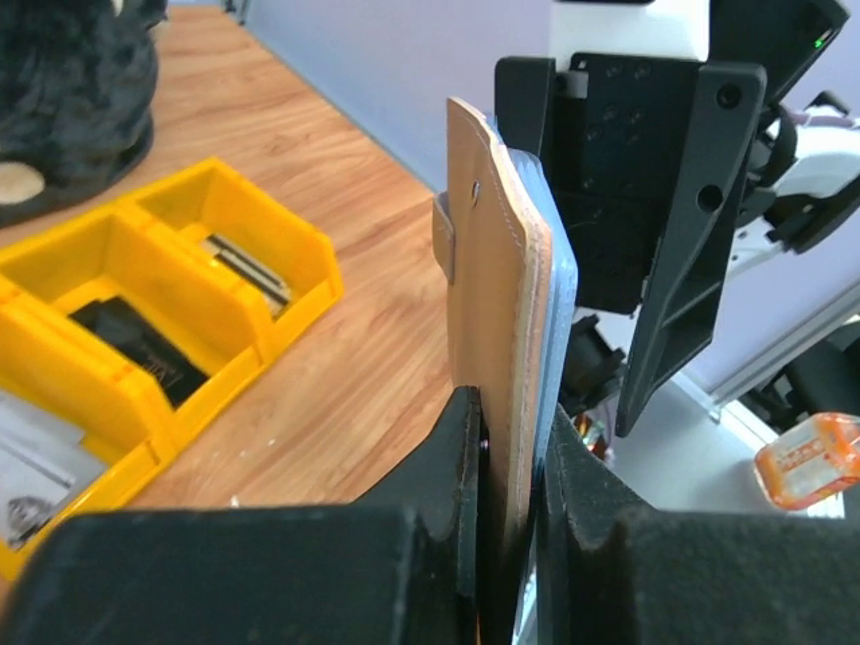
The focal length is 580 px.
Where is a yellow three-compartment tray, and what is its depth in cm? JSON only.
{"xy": [121, 251], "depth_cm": 49.0}
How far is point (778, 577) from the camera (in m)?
0.032
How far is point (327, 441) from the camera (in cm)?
53.6
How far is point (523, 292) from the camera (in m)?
0.094
